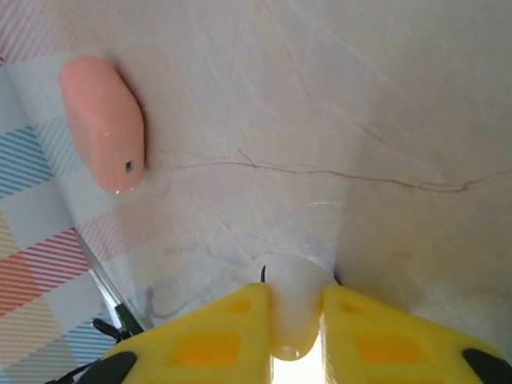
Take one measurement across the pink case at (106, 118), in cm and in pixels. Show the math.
Physical size ≈ 6.0 cm
Edges: (88, 56), (127, 191)
Size in pixels = √((127 - 88)² + (191 - 56)²) = 141 px
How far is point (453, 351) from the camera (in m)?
0.062
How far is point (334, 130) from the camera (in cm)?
8.0
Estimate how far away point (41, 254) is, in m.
0.624
